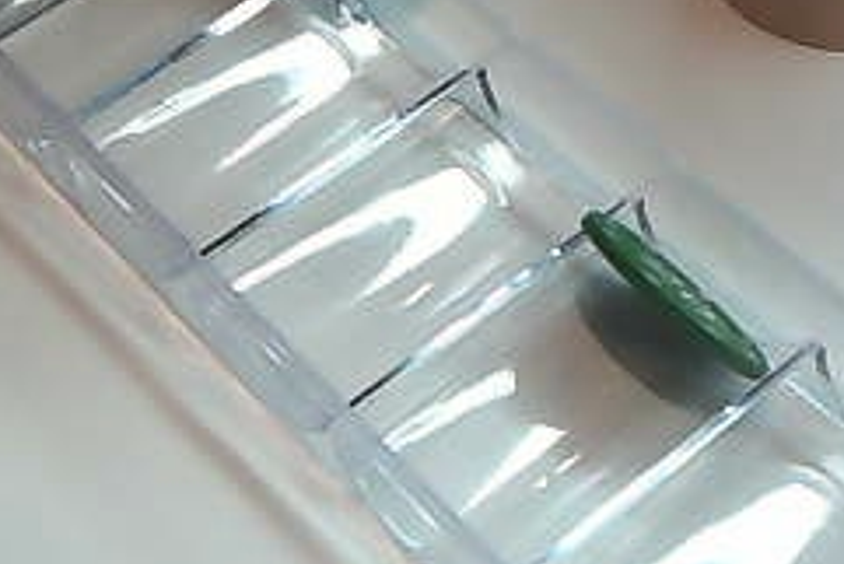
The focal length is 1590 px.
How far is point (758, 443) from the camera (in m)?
0.271
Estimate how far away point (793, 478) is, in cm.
26.7
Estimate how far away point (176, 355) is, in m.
0.287
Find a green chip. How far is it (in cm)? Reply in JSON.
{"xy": [635, 257], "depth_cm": 26.5}
